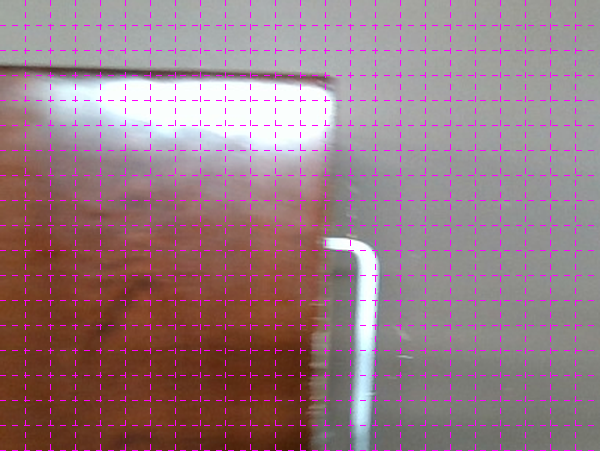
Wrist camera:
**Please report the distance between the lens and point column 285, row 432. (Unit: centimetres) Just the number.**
31.5

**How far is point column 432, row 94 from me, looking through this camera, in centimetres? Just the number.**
52.4

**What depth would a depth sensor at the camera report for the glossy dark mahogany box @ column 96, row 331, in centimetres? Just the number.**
31.1

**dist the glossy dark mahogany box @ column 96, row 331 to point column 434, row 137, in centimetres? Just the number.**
34.7

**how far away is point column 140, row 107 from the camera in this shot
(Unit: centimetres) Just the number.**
31.0

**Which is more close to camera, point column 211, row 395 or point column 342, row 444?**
point column 211, row 395

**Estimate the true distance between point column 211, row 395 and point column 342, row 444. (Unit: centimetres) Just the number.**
25.9

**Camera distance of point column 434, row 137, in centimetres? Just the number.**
52.5

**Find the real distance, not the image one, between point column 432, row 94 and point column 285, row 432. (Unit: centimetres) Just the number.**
33.8

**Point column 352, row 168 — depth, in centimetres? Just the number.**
52.3

